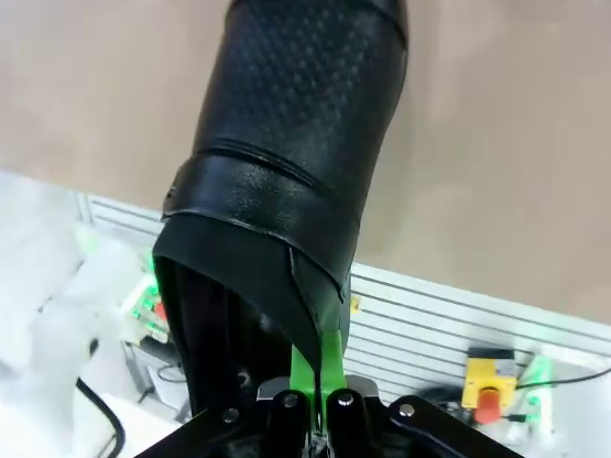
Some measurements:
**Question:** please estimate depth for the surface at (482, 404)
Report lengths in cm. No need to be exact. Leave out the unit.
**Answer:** 47

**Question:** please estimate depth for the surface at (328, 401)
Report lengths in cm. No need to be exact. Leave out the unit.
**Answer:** 10

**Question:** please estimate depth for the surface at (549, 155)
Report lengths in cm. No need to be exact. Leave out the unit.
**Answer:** 24

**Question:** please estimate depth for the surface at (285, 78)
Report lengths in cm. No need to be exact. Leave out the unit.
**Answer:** 13

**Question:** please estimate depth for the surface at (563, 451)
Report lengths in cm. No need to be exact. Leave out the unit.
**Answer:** 42

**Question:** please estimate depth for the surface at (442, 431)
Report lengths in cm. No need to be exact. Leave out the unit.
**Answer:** 9

